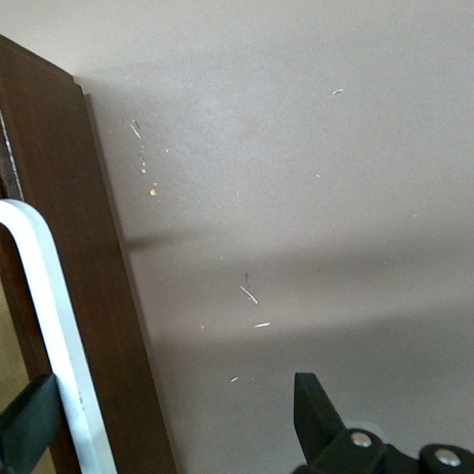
In the photo, the white bar handle seen at (26, 223) is found to the left of the gripper.
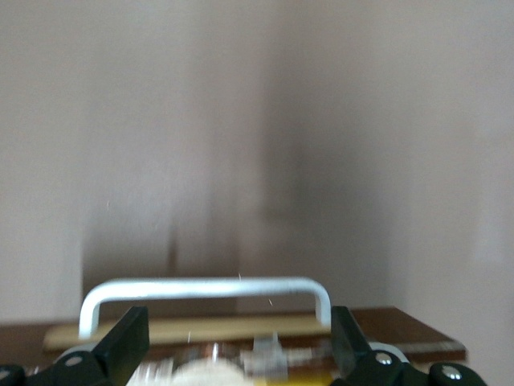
In the photo, the handle seen at (143, 293) is found to the left of the gripper.
